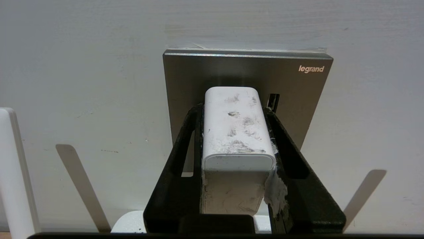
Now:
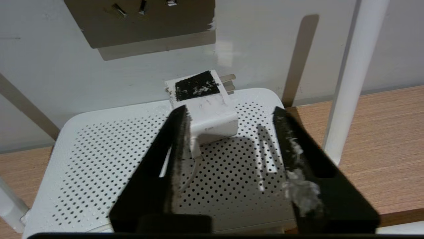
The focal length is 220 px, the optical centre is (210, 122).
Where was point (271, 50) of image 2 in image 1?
[334, 190]
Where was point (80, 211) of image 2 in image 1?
out of view
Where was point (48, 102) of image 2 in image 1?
[108, 197]
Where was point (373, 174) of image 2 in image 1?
out of view
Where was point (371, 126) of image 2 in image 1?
out of view
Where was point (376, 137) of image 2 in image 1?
out of view
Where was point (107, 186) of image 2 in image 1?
out of view
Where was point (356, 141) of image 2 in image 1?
out of view
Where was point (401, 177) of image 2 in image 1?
out of view
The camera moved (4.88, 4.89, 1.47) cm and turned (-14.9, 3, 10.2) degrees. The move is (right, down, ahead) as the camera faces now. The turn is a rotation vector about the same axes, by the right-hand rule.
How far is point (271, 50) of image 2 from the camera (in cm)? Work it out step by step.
In image 1: (334, 190)
Lens distortion: small
Corrected for the turn = (334, 190) rotated by (14.9, -3, -10.2) degrees = (320, 110)
Shift in y = 110 - 50 = 60 px
Pixels from centre = 110 - 122 = -12 px
Depth = (focal length * move down - pixels from centre * move ahead) / shift = (220 * 4.89 - (-12) * 1.47) / 60 = (1075.8 - (-17.64)) / 60 = 1093.44 / 60 = 18.2 cm
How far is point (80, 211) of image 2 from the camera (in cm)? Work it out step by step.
In image 1: out of view, so can't triangulate
Depth by eye ~ 16.3 cm
